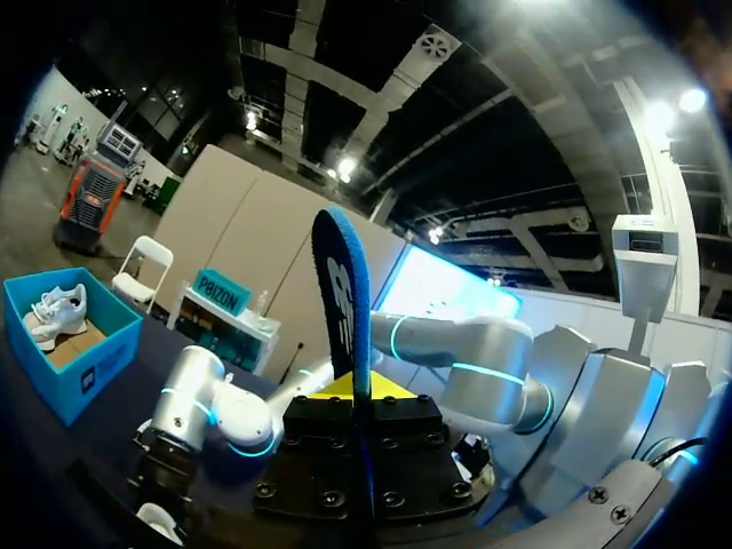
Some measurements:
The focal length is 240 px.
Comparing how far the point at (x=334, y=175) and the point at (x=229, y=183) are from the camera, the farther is the point at (x=334, y=175).
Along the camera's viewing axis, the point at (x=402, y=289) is 1.94 m out.
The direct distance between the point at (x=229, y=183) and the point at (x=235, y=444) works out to 2.32 m.
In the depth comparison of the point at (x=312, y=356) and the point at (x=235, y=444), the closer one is the point at (x=235, y=444).
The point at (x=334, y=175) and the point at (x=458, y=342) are 7.24 m apart.
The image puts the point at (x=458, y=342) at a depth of 0.35 m.
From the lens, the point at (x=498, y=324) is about 0.31 m away.
